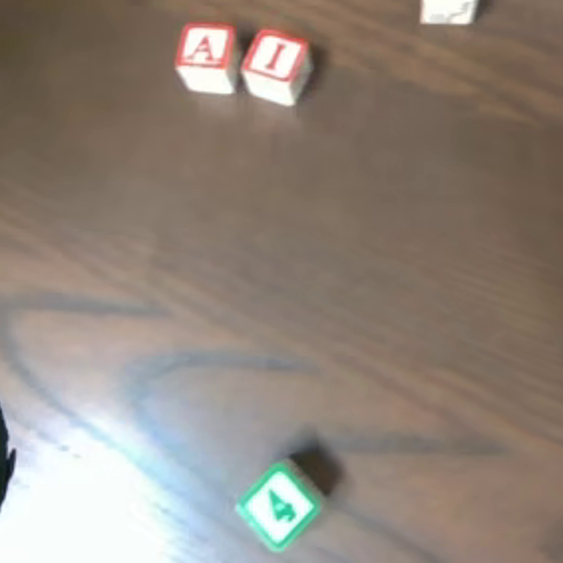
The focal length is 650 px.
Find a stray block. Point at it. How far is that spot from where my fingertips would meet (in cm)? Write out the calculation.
Where the fingertips would meet: pixel (309, 439), depth: about 9.5 cm
Stray block: pixel (279, 58), depth: about 37.5 cm
Forward = object depth - fingertip depth = 37.5 - 9.5 = 28.0 cm
Right of the fingertips: about -1.8 cm
Down from the fingertips: about -11.8 cm
Straight-line distance = sqrt(forward^2 + right^2 + down^2) = sqrt(28.0^2 + (-1.8)^2 + (-11.8)^2) = 30.4 cm
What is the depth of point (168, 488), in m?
0.337
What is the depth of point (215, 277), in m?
0.370
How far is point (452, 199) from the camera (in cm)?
37.1
